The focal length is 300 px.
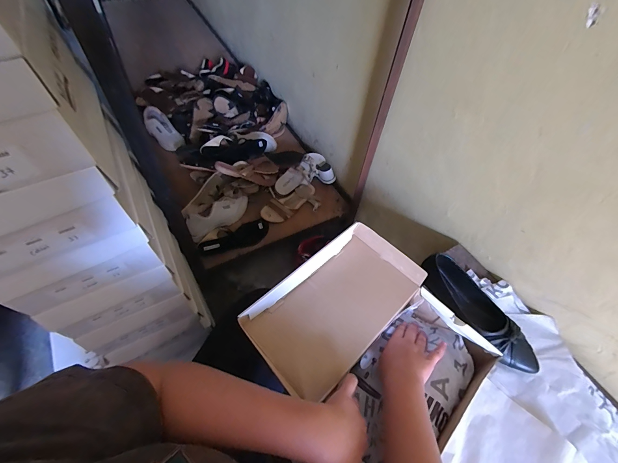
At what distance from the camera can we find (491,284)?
646 millimetres

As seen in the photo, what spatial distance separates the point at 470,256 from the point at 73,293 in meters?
0.753

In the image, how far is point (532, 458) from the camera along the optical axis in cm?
46.4

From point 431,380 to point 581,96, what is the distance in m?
0.492

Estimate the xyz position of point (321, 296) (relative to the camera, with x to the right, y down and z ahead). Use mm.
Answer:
(22, 114, 521)

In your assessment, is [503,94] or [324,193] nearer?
[503,94]

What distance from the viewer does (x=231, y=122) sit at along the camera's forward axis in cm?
124.3

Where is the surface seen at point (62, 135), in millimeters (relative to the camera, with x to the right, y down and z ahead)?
(-198, -78, 239)

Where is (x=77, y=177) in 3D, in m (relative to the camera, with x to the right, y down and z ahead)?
(-0.209, -0.049, 0.269)

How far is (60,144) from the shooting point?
0.244 meters

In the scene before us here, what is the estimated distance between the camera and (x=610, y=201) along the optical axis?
44.6cm

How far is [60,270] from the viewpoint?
0.335 metres

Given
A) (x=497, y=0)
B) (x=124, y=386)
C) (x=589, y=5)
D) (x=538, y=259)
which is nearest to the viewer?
(x=124, y=386)

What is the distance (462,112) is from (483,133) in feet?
0.213

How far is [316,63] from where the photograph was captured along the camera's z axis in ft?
3.374

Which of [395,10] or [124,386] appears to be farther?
[395,10]

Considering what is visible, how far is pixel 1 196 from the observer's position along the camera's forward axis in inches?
9.79

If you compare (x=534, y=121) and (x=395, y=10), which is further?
(x=395, y=10)

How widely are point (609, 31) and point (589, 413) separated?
59.1 centimetres

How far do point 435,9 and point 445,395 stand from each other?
27.93 inches

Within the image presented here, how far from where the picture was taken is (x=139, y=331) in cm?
51.6

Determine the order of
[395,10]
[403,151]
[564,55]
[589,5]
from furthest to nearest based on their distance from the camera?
1. [403,151]
2. [395,10]
3. [564,55]
4. [589,5]

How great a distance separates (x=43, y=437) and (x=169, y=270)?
0.852ft
